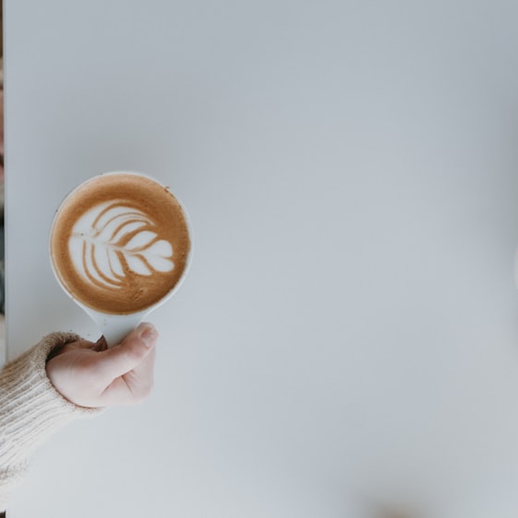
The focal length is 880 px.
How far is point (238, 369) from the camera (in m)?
0.616
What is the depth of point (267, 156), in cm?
61.6
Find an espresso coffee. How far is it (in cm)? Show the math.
Pixel: (119, 243)
Endpoints: (82, 302), (157, 184)
Size in pixels = √((157 − 82)² + (302 − 184)²) = 140 px
Real size ≈ 9.1 cm
Distance from the camera = focal length × real size ÷ size in pixels = 880 × 9.1 ÷ 140 = 57.2 cm
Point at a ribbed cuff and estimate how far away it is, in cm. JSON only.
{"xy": [18, 408], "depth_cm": 60.7}
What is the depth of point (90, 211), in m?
0.576
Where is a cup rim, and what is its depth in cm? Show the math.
Pixel: (184, 268)
Endpoints: (50, 227), (189, 262)
Size in pixels = √((189 − 50)² + (262 − 227)²) = 143 px
Real size ≈ 9.2 cm
Distance from the camera = focal length × real size ÷ size in pixels = 880 × 9.2 ÷ 143 = 56.6 cm
